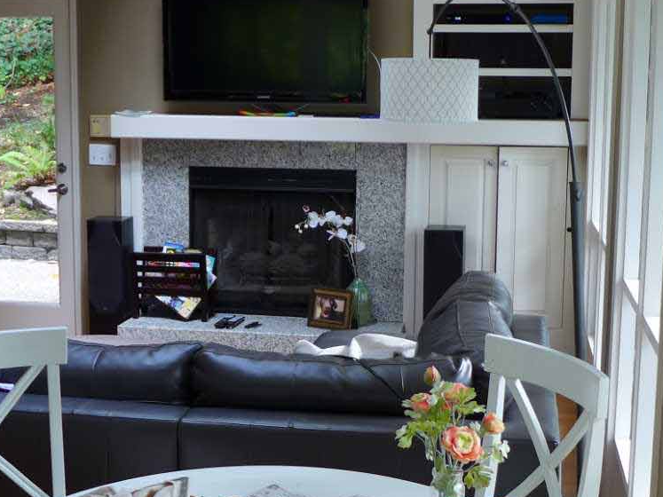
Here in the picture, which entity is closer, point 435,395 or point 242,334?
point 435,395

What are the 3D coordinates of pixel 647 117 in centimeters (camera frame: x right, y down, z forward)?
(101, -42, 357)

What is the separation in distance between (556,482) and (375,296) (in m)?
3.90

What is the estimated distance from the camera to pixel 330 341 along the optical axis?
15.4 ft

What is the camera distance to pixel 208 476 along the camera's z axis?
2.18 meters

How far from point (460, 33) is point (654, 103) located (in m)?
2.41

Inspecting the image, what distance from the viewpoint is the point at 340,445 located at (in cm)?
275

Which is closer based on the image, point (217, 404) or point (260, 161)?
point (217, 404)

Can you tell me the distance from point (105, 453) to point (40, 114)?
12.6ft

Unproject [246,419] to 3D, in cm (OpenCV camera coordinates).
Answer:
(-21, 43, 281)

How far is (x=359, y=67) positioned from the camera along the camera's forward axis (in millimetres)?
5881

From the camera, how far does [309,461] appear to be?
9.10 feet

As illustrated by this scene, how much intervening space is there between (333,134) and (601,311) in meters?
1.82

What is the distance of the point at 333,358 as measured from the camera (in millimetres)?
2994

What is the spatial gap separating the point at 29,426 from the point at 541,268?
3.58 meters

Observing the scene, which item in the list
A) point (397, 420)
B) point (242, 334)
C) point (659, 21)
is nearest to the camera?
point (397, 420)

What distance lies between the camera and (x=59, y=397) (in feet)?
8.60

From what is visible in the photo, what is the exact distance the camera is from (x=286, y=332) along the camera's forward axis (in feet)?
19.0

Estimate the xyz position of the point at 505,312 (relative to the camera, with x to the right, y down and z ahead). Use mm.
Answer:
(572, 212, 3687)

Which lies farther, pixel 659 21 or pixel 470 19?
pixel 470 19

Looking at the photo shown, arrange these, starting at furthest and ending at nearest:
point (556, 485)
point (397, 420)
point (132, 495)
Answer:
point (397, 420) → point (556, 485) → point (132, 495)

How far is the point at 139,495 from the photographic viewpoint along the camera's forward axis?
1.75 meters

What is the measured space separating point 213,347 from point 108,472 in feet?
1.38
